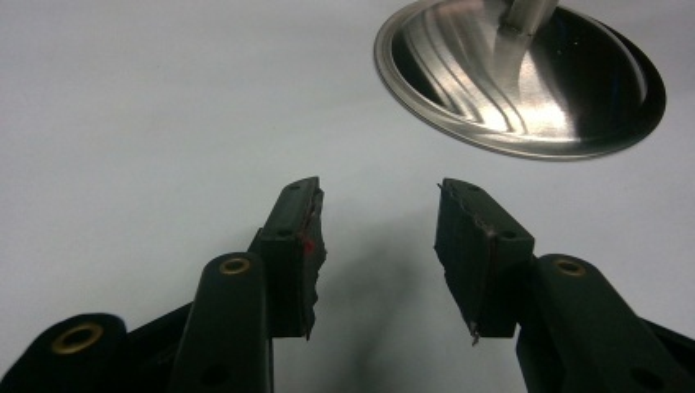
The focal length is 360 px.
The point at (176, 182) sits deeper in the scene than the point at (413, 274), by 2 centimeters.
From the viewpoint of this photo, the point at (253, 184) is 14 centimeters away.
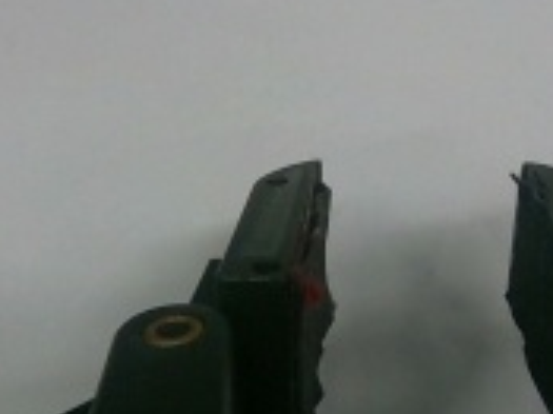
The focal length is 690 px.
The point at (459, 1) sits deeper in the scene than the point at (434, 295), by 4 centimeters.
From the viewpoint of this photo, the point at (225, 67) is 15 centimeters away.
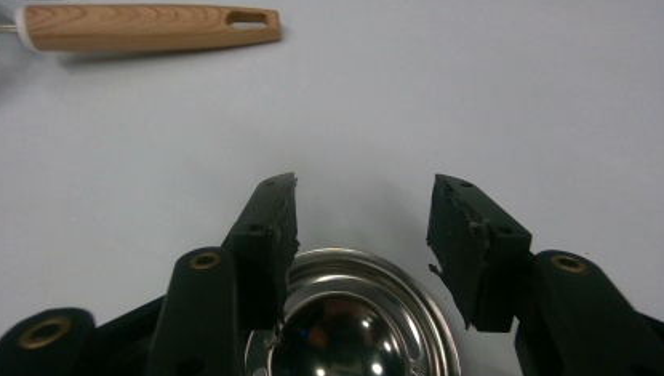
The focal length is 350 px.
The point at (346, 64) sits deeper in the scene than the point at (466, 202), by 11 centimeters.
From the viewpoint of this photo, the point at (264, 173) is 16 centimeters away.
